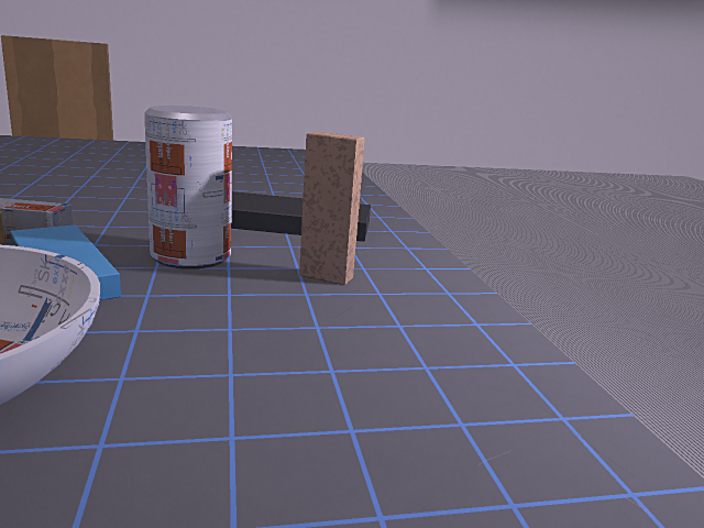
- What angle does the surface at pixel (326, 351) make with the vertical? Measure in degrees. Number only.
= 90
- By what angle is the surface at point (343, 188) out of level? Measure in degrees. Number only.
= 90
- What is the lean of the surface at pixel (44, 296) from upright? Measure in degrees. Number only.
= 40
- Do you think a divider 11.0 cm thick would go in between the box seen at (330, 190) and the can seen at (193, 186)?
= No
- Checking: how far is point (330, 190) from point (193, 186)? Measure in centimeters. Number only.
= 10.5
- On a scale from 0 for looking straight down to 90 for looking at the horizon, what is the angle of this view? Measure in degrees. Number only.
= 71
